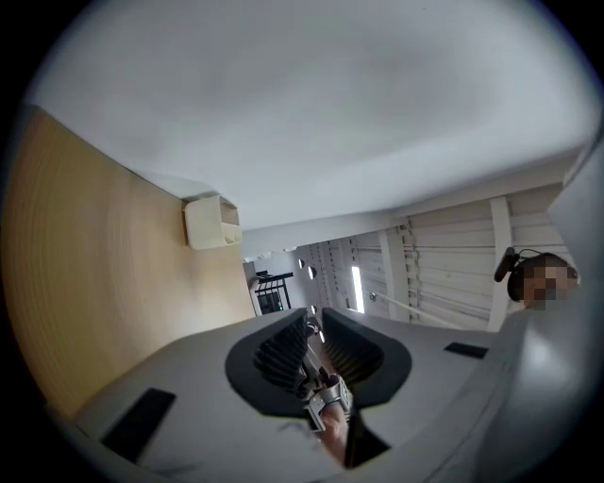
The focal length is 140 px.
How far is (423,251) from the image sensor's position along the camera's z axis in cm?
156.9

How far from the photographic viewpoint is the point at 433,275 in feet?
4.75

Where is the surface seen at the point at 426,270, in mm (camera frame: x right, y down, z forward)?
(1588, 417, 1554)

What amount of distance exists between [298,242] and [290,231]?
0.14 metres

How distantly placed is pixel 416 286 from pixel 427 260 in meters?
0.46

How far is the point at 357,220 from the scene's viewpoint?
1.52 m

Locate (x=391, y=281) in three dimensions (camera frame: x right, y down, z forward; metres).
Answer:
(1.242, 0.628, 1.880)

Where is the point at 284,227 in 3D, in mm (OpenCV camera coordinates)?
(-216, -110, 1362)

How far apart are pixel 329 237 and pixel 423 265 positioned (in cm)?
138.4

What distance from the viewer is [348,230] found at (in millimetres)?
1506

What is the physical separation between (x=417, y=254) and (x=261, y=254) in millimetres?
1977

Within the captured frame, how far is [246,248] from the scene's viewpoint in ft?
4.27

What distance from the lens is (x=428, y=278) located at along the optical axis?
1.52 metres

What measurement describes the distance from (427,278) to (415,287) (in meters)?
0.28

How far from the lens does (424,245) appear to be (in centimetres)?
154.5

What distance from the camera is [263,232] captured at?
132.4cm

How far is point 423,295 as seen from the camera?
161.8 centimetres
